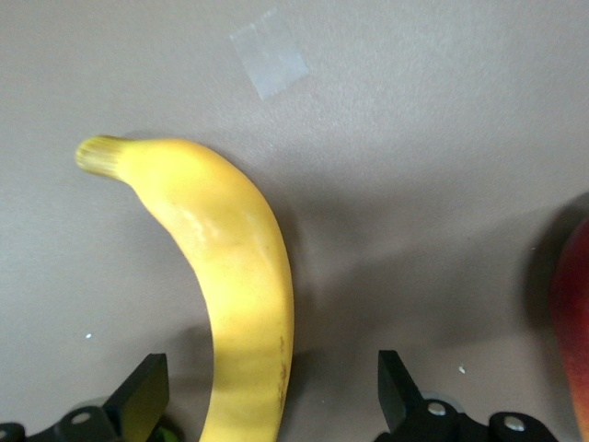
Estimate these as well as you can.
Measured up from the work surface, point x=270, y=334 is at 3.5 cm.
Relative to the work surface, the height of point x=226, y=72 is 0.0 cm.
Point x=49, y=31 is 0.0 cm above the work surface.
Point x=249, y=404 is 3.7 cm above the work surface.
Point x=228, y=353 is 3.6 cm above the work surface.
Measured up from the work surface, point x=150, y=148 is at 1.8 cm.
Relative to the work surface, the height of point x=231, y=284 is 3.4 cm.
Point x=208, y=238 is 3.2 cm above the work surface.
